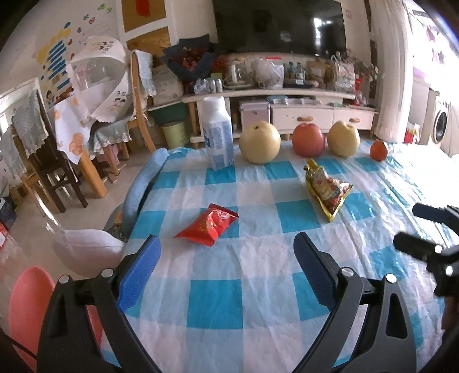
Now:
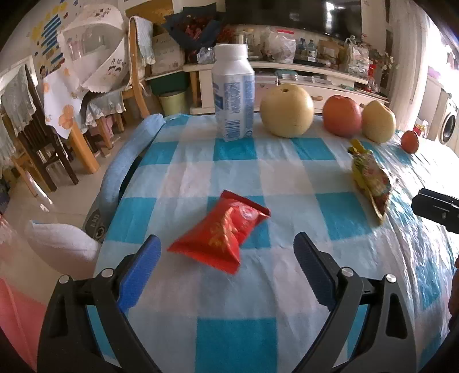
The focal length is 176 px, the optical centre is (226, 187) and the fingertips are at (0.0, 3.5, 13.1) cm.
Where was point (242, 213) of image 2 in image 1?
[219, 215]
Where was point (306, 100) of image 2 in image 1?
[272, 133]
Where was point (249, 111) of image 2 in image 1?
[229, 147]
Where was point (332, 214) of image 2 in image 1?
[286, 216]
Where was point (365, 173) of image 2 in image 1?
[315, 184]
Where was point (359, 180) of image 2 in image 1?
[311, 190]
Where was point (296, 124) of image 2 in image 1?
[266, 153]
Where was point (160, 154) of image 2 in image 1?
[167, 181]
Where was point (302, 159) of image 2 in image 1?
[269, 179]
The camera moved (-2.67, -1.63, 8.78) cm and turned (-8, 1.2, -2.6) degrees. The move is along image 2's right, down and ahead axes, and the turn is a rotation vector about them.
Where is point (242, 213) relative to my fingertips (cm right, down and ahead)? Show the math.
In image 1: (219, 215)
Lens distortion: small
Without the rotation = (219, 215) rotated by (8, -1.2, 2.6) degrees = (215, 190)
Disparity in x = 215 − 242 = -27 px
Pixels from centre = 215 − 226 = -11 px
Depth = (focal length × move right − pixels from centre × move ahead) ÷ disparity = (176 × (-2.67) − (-11) × 8.78) ÷ (-27) = (-469.92 − (-96.58)) ÷ (-27) = -373.34 ÷ (-27) = 13.8 cm
Right of the camera = (x − centre x) × depth ÷ focal length = (242 − 226) × 13.8 ÷ 176 = 1.3 cm
Down from the camera = (y − centre y) × depth ÷ focal length = (213 − 187) × 13.8 ÷ 176 = 2.0 cm
Offset = (right, down, depth) − fingertips = (1.3, 2.0, 13.8) − (0.0, 3.5, 13.1) = (1.3, -1.5, 0.7) cm
Between the fingers? maybe
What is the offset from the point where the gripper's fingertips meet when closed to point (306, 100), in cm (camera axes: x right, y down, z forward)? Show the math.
In image 1: (272, 133)
Lens distortion: too large to triangulate
Depth by eye ≈ 20.4 cm
Right of the camera ≈ 11.1 cm
Down from the camera ≈ -12.1 cm
Offset = (right, down, depth) − fingertips = (11.1, -12.1, 20.4) − (0.0, 3.5, 13.1) = (11.1, -15.6, 7.3) cm
Between the fingers? no
